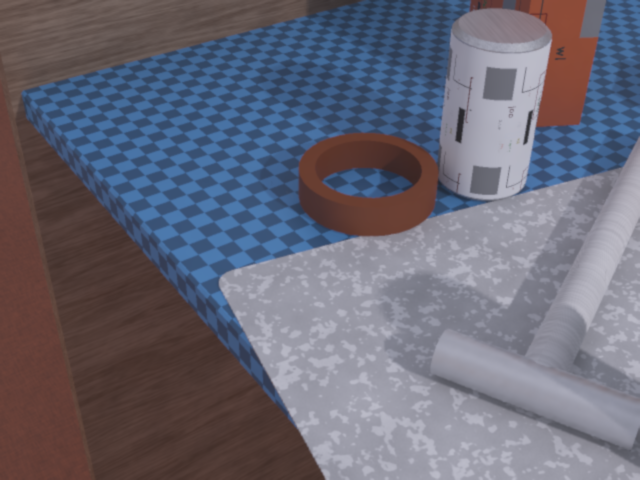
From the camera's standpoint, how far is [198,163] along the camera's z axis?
2.211 ft

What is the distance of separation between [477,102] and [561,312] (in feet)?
0.530

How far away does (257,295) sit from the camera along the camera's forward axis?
0.548m

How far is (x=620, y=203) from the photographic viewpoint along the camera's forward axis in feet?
1.934

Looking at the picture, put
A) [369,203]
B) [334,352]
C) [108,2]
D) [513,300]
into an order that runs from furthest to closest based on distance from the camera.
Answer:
1. [108,2]
2. [369,203]
3. [513,300]
4. [334,352]

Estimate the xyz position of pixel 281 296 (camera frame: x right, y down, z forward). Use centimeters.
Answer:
(-2.4, 3.5, 54.8)

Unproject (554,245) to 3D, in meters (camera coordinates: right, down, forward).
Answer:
(0.158, 0.004, 0.594)

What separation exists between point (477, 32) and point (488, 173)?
99 mm

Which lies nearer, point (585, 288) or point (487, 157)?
point (585, 288)

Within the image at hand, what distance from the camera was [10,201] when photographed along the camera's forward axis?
2081mm

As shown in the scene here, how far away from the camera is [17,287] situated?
1.830 metres

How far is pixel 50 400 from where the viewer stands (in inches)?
62.19

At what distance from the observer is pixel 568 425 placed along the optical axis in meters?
0.457

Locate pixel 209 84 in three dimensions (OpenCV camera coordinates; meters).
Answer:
(-0.098, -0.138, 0.780)

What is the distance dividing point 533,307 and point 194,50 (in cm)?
44.5

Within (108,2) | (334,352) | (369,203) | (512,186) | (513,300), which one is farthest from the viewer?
(108,2)

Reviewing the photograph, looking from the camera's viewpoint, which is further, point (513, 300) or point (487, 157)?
point (487, 157)

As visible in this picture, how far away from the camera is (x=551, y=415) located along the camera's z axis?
45.8 cm

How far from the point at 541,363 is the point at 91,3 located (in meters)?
0.510

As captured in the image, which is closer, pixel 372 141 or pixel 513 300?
pixel 513 300

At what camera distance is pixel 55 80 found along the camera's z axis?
77.9cm

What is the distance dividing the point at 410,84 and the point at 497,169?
0.197 meters

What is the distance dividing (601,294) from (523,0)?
0.261 meters
